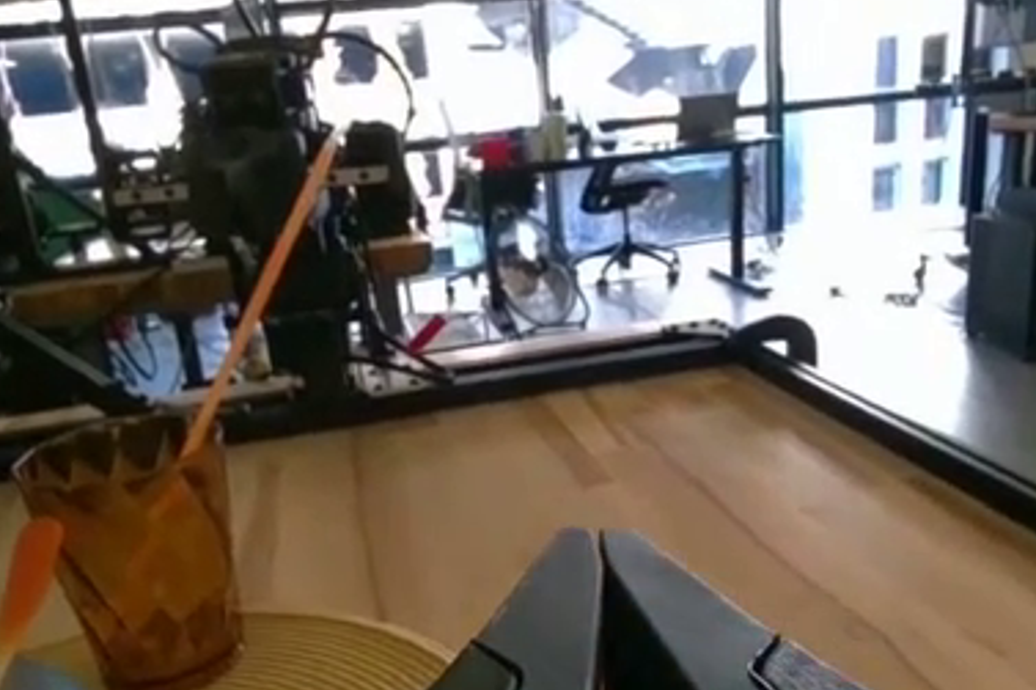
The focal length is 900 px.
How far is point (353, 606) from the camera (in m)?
0.476
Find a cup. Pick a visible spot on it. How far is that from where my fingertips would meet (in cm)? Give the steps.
Where the fingertips would meet: at (612, 577), depth: about 10.9 cm
Cup: at (133, 498), depth: about 36.7 cm
Ahead = object depth - fingertip depth = 36.7 - 10.9 = 25.8 cm
Right of the fingertips: about -17.1 cm
Down from the fingertips: about 1.2 cm
Straight-line distance = sqrt(ahead^2 + right^2 + down^2) = sqrt(25.8^2 + (-17.1)^2 + 1.2^2) = 31.0 cm
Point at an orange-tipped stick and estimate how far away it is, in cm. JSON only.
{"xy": [42, 537], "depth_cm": 32.9}
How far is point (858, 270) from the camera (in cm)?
424.2
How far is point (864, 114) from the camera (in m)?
4.477
